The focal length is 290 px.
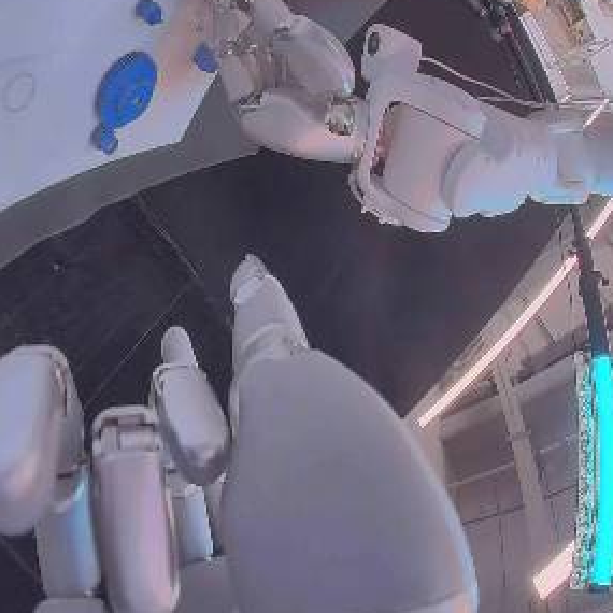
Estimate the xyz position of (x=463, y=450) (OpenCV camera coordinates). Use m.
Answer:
(1.727, 1.144, 2.729)

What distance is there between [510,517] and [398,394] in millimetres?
2101

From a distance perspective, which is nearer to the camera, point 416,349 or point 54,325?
point 54,325

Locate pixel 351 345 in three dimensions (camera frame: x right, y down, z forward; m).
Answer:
(0.188, 0.125, 1.202)

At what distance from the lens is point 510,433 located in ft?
6.90

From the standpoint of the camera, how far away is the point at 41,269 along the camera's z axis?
573 millimetres

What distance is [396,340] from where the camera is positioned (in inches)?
47.74

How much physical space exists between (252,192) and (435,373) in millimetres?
1002

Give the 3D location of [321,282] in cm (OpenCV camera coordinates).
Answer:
(5.7, -7.2, 110.8)

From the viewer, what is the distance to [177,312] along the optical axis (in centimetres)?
94.3

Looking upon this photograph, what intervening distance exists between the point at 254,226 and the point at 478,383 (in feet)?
9.06

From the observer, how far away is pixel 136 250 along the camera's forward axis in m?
0.83

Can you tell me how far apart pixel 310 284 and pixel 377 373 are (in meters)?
0.45

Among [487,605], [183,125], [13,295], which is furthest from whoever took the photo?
[487,605]

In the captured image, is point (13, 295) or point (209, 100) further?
point (13, 295)

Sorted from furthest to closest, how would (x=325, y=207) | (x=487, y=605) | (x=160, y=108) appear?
(x=487, y=605) → (x=325, y=207) → (x=160, y=108)

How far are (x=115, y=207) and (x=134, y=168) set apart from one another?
1.922 feet

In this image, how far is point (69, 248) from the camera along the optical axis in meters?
0.65

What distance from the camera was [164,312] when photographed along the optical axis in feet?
2.94

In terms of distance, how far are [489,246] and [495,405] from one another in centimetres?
224.4

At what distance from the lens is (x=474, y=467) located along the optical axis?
2.56m

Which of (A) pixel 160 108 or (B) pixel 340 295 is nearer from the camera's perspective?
(A) pixel 160 108

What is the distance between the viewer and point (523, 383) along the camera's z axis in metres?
2.54
